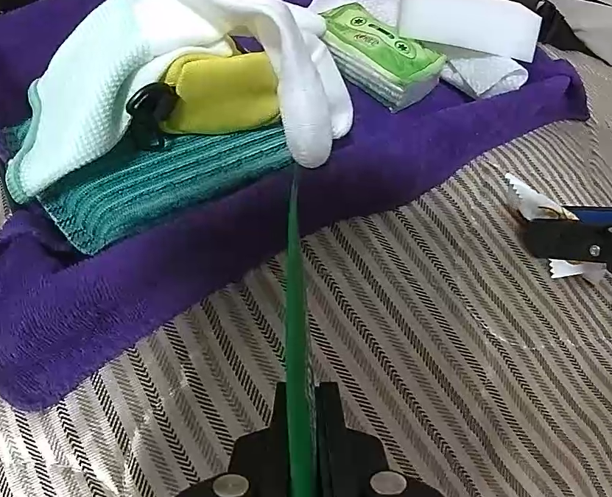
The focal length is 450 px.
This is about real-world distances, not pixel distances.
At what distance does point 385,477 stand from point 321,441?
1.8 cm

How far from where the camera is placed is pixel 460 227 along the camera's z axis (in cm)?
20.4

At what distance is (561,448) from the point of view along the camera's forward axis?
14.7 cm

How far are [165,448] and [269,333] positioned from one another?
5.5 centimetres

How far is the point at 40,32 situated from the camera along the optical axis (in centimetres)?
21.1

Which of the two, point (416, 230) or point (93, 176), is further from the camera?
point (416, 230)

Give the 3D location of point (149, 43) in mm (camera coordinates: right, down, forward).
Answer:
(-52, -69, 134)

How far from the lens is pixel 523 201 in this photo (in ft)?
0.688

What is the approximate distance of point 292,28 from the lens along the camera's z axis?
121 mm

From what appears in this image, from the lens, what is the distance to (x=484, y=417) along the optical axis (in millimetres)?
152

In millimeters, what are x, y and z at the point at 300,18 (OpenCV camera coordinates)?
(-2, -112, 199)

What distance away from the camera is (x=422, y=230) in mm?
198

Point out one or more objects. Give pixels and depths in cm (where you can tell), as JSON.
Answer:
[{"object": "flat green packet", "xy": [296, 285]}, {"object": "yellow pouch", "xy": [222, 93], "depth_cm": 15.5}, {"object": "teal cloth", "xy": [162, 181], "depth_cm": 14.8}]

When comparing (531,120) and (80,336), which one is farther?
(531,120)

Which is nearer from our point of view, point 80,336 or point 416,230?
point 80,336

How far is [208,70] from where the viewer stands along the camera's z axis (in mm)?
144

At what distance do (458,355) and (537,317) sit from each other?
1.93 inches

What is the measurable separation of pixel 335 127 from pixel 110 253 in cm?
9.9
